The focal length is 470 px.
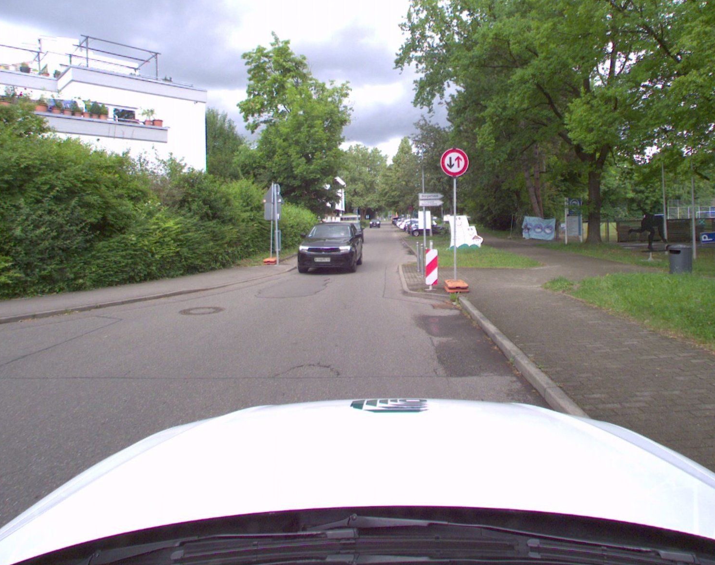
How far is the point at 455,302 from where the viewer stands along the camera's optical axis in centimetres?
892

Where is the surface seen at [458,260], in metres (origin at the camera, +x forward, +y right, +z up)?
(17.55, 3.81, 0.88)

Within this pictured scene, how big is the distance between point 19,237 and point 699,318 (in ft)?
37.9

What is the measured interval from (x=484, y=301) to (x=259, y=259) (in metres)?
11.3

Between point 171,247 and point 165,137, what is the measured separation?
8.91 meters

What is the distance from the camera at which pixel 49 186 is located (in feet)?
33.2

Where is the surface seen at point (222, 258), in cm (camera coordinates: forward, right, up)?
(1591, -446, 84)

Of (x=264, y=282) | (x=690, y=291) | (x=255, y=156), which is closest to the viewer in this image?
(x=690, y=291)

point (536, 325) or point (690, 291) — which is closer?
point (536, 325)

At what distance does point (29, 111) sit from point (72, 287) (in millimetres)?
4600

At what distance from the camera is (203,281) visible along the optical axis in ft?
41.4

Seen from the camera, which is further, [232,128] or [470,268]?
[232,128]

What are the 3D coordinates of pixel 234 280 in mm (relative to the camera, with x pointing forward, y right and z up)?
(13184, -3345, 122)

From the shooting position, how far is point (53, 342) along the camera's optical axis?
664 centimetres

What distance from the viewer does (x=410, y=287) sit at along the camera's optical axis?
1066 centimetres

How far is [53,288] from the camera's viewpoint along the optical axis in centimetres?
1038

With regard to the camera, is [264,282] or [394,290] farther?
[264,282]

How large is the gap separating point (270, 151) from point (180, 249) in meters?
21.4

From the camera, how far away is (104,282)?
11.4 meters

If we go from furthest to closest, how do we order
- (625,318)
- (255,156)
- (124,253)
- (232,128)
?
(232,128), (255,156), (124,253), (625,318)

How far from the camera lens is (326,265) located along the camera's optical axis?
1484cm

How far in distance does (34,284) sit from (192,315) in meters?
4.16

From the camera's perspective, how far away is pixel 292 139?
107 ft
